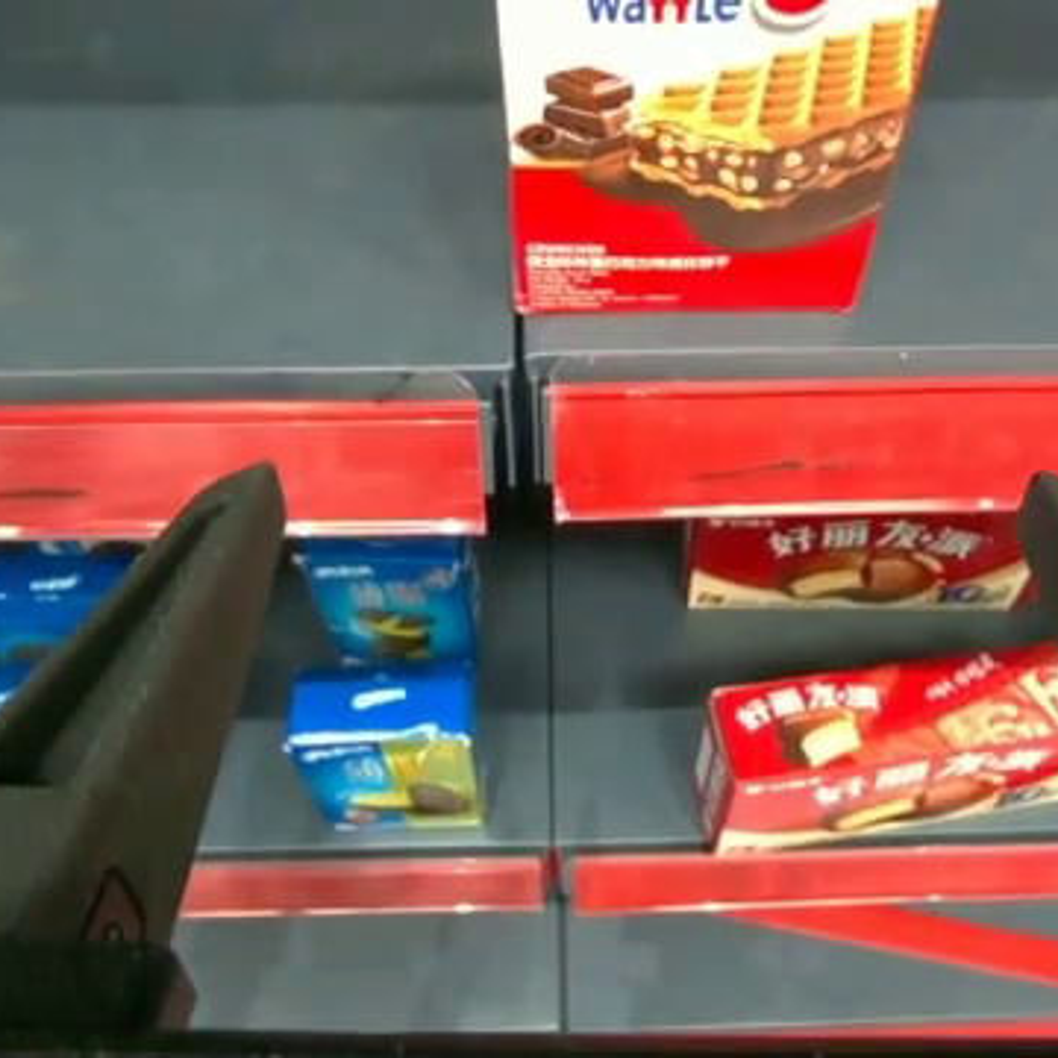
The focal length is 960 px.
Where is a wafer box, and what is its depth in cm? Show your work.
Location: (706, 113)
Endpoints: (509, 155), (897, 155)
Size in the image = 897 - 509 = 388 px
Actual size ~ 9.9 cm
Distance = focal length * actual size / size in the image = 960 * 9.9 / 388 = 24.5 cm
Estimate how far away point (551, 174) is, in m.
0.243
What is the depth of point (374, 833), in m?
0.605
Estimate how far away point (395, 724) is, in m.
0.528
